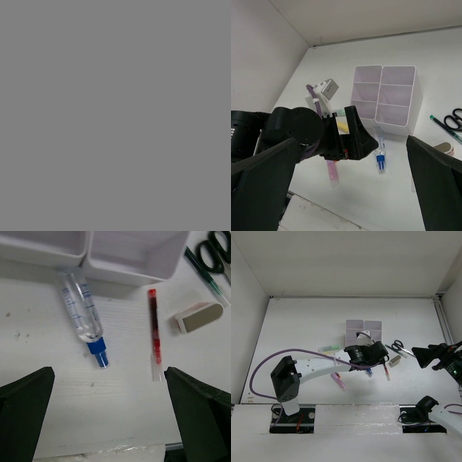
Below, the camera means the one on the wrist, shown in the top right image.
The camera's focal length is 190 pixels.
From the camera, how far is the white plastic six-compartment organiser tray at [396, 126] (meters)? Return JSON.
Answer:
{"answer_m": 0.504}
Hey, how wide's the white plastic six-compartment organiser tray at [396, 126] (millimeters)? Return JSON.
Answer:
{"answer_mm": 213}
